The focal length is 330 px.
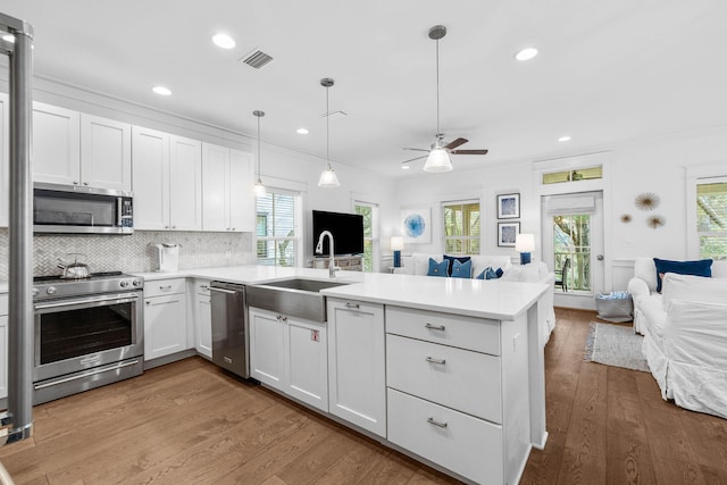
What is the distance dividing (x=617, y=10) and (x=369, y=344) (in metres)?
2.64

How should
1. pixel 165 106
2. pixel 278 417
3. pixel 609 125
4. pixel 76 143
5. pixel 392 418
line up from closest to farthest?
pixel 392 418 → pixel 278 417 → pixel 76 143 → pixel 165 106 → pixel 609 125

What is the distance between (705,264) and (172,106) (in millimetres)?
6674

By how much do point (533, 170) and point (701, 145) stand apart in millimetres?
2095

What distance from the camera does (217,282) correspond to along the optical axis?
3.03m

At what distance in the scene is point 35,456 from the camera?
193cm

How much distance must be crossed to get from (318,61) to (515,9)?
146 centimetres

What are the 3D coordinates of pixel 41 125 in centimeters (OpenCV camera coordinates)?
(-257, -93, 267)

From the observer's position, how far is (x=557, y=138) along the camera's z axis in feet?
15.9

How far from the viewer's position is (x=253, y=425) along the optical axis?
2.20 meters

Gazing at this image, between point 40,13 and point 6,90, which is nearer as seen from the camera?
point 40,13

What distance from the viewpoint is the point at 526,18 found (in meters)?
2.23

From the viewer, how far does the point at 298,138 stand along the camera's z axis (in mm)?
4699

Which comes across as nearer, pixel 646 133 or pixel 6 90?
pixel 6 90

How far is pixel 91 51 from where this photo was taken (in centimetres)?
257

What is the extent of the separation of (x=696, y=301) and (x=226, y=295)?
3664 millimetres

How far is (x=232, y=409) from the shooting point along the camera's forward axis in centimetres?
240

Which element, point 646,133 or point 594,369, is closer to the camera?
point 594,369

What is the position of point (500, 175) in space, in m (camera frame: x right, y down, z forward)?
(2.56, -1.25, 6.26)

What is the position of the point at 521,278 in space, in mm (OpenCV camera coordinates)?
(1736, 398, 3664)

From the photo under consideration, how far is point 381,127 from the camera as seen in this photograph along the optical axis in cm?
433

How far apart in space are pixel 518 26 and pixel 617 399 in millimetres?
2777

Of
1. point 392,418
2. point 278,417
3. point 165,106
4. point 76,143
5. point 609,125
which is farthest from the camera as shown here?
point 609,125
